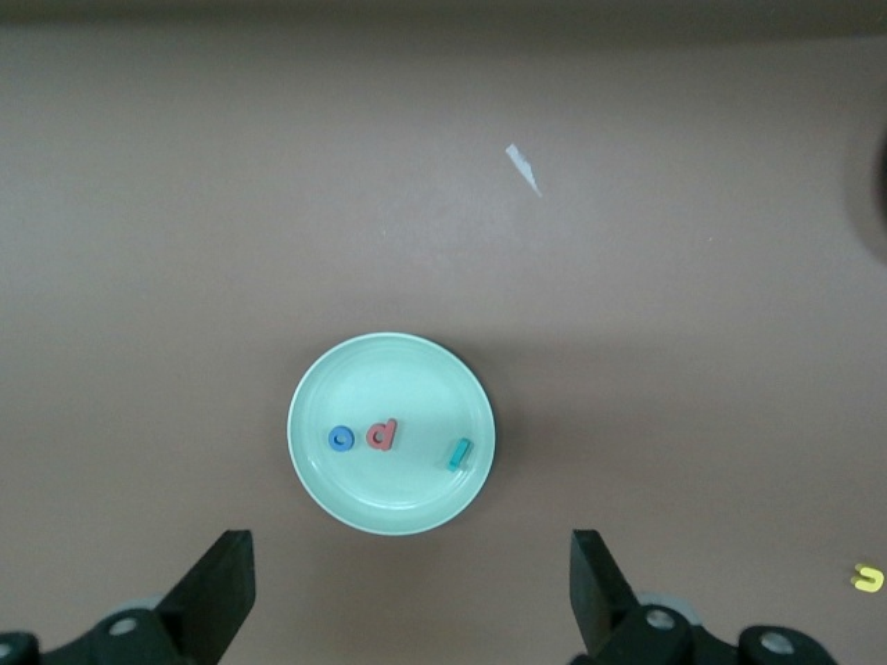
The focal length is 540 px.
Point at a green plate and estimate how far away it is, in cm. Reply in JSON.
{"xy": [374, 380], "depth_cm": 52.4}
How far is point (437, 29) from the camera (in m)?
0.484
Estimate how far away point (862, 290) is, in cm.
49.1
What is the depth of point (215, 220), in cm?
51.7
